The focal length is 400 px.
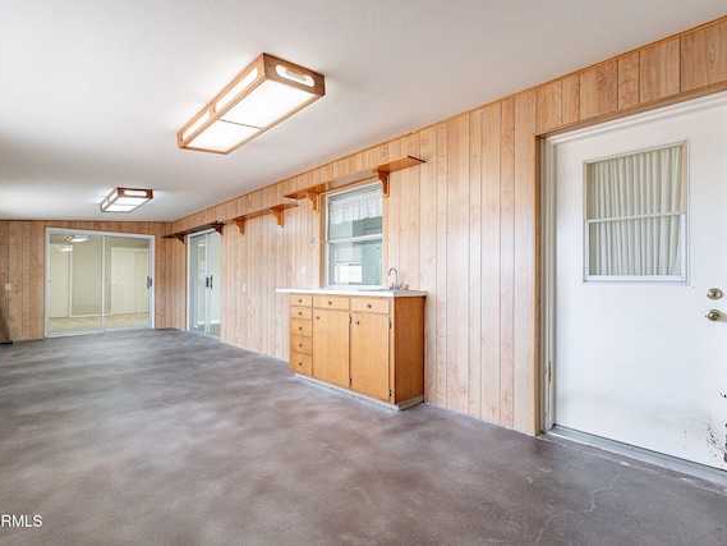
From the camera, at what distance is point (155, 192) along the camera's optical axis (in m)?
6.10

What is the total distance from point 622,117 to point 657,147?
289 millimetres

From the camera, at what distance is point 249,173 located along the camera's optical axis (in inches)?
202

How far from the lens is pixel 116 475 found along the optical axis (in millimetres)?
2334

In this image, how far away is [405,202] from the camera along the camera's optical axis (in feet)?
12.7

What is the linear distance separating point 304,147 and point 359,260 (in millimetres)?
1368

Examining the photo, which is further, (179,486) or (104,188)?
(104,188)

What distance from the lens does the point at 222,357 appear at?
5.88 metres

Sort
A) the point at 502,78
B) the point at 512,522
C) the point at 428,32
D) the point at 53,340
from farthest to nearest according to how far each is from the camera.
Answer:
the point at 53,340 → the point at 502,78 → the point at 428,32 → the point at 512,522

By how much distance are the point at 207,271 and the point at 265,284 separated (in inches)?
109

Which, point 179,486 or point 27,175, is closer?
point 179,486

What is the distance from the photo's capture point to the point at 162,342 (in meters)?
7.34

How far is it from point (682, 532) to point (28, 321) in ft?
34.1

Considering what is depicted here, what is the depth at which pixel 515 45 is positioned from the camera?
235 centimetres

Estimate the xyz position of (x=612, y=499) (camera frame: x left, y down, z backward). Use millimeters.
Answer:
(-1291, 1173, -2070)

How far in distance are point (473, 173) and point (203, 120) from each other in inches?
87.7

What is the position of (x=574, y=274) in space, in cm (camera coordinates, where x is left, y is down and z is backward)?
(-153, 1, -290)

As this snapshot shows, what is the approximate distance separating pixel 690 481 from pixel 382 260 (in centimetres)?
283

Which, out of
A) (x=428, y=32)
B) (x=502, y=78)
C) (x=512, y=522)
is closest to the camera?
(x=512, y=522)

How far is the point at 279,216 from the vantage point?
5.65m

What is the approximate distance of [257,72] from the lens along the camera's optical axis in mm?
2406

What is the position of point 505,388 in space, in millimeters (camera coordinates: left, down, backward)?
(-1085, 881, -3050)

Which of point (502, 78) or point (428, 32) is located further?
point (502, 78)
